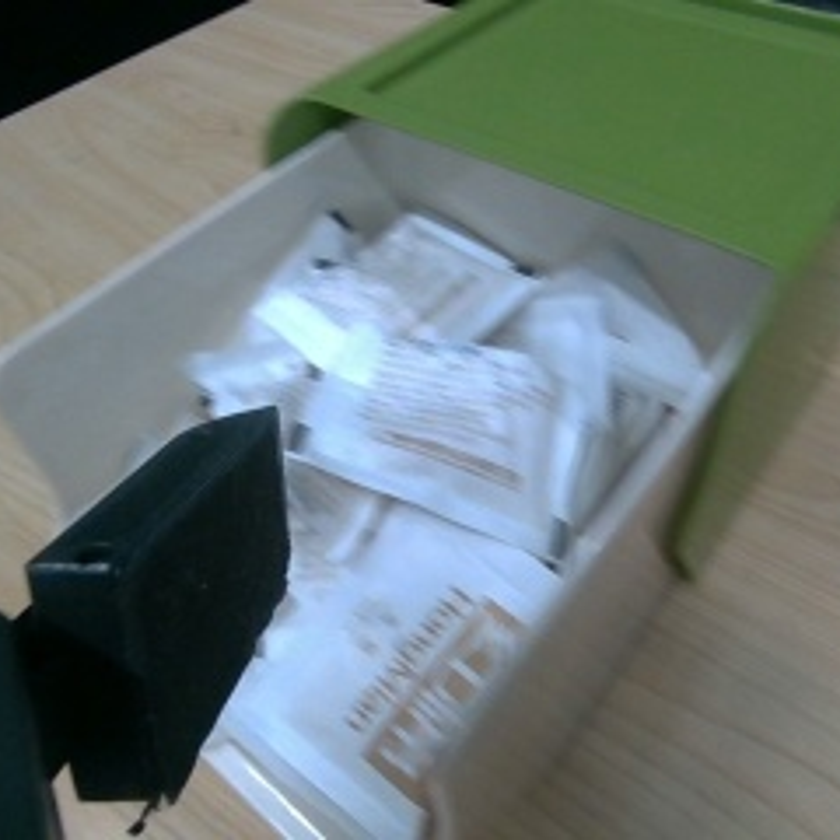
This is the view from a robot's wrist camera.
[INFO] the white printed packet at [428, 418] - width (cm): 5.9
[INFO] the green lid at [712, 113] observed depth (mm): 197
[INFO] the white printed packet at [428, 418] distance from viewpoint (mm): 177
